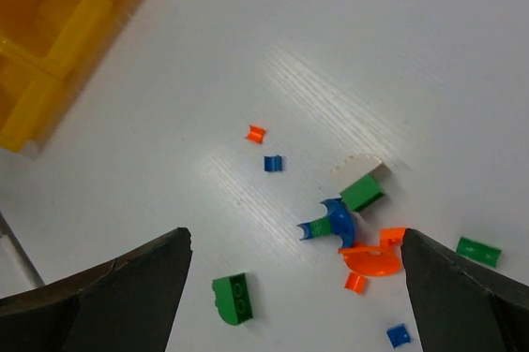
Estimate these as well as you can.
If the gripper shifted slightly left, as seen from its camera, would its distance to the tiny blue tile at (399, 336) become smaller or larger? larger
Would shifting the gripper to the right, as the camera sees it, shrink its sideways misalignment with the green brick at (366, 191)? yes
